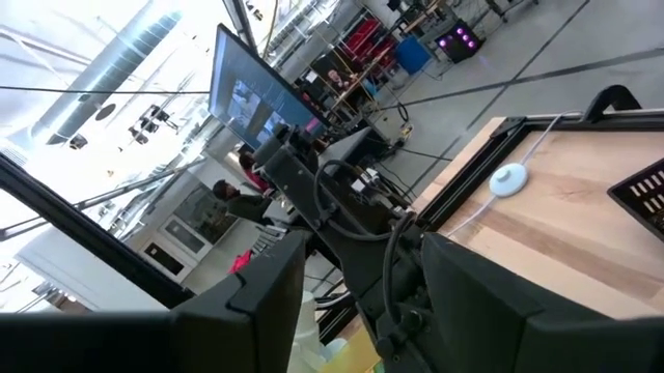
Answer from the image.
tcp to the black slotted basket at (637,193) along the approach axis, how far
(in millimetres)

251 mm

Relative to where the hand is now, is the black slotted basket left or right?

right

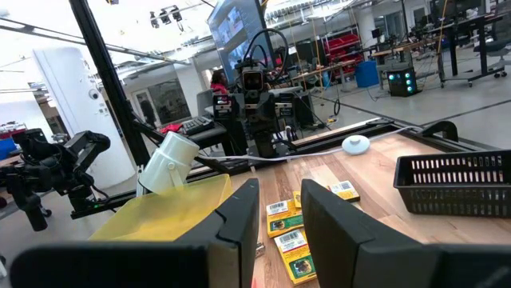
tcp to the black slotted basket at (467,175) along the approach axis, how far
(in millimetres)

271 mm

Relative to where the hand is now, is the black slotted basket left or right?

right

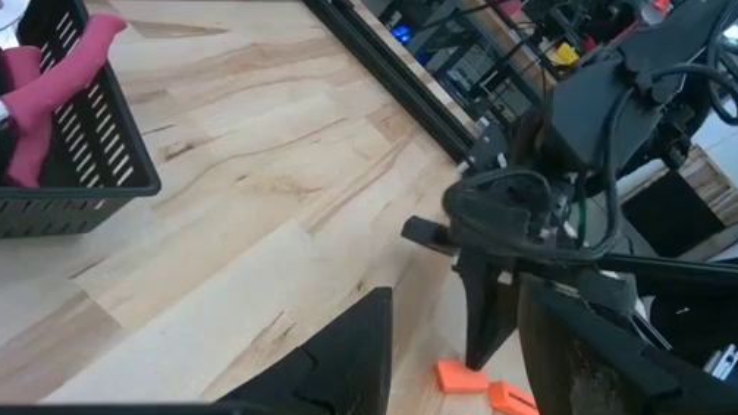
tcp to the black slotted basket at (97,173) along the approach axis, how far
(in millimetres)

137 mm

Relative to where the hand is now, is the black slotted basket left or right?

left

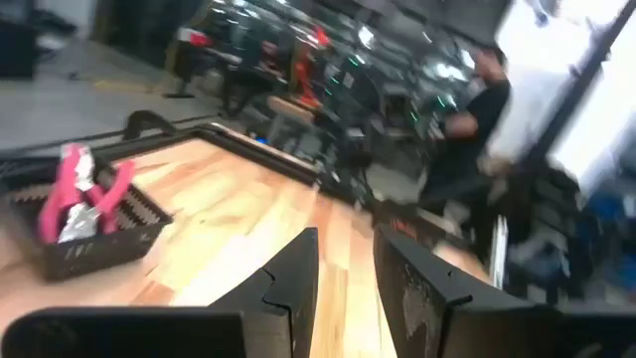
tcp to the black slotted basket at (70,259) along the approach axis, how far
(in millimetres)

126 mm

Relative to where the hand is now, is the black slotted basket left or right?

left

